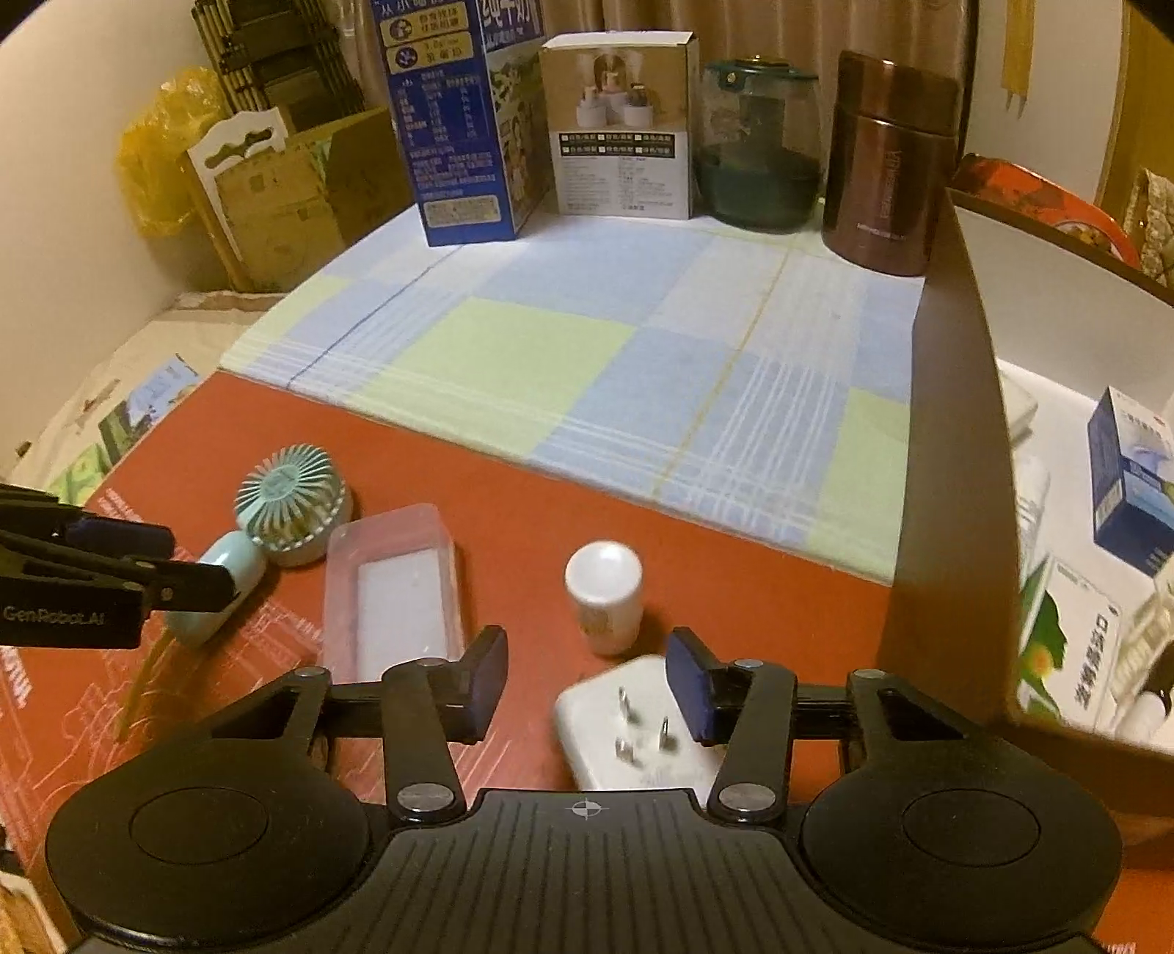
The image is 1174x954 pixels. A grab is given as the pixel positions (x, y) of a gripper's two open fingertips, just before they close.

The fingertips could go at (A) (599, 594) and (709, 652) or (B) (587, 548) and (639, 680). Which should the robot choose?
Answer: B

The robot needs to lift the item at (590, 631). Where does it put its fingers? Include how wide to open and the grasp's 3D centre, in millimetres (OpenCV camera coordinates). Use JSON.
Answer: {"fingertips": [[547, 619], [669, 604]], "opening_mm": 49, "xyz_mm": [10, 42, 217]}

